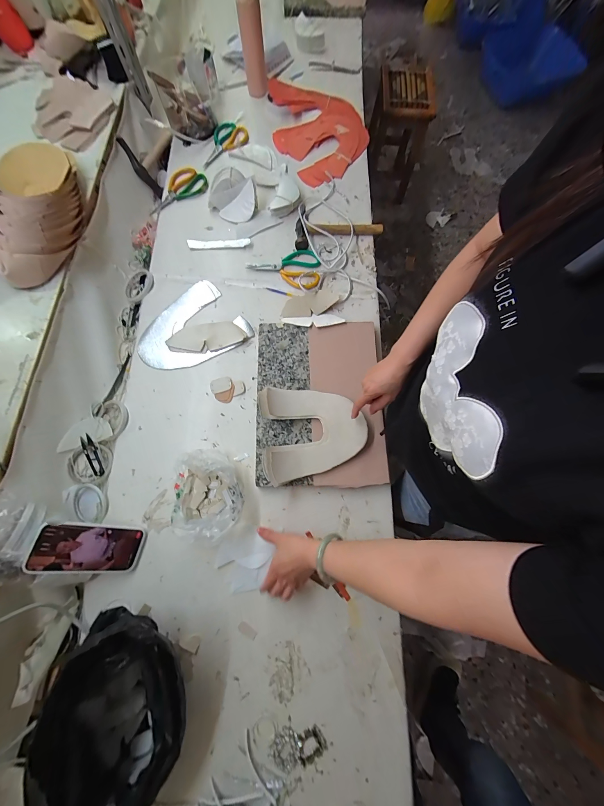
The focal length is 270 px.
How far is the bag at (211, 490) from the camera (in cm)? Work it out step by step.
Opposite edges: (211, 449), (211, 541)
Physical size: about 18.5 cm
Apparent size = 541 - 449 = 92 px
Distance = focal length * physical size / apparent size = 270 * 18.5 / 92 = 54.3 cm
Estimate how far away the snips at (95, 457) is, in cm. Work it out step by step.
Opposite edges: (84, 436), (103, 476)
Physical size: about 9.7 cm
Apparent size = sqrt((103 - 84)^2 + (476 - 436)^2) = 44 px
Distance = focal length * physical size / apparent size = 270 * 9.7 / 44 = 59.5 cm
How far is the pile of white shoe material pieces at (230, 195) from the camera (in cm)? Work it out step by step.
Opposite edges: (232, 167), (232, 223)
Physical size: about 15.3 cm
Apparent size = 223 - 167 = 56 px
Distance = focal length * physical size / apparent size = 270 * 15.3 / 56 = 73.8 cm
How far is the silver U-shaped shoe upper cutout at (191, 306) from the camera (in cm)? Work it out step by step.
Opposite edges: (142, 361), (220, 292)
Physical size: about 25.9 cm
Apparent size = sqrt((220 - 142)^2 + (361 - 292)^2) = 104 px
Distance = focal length * physical size / apparent size = 270 * 25.9 / 104 = 67.2 cm
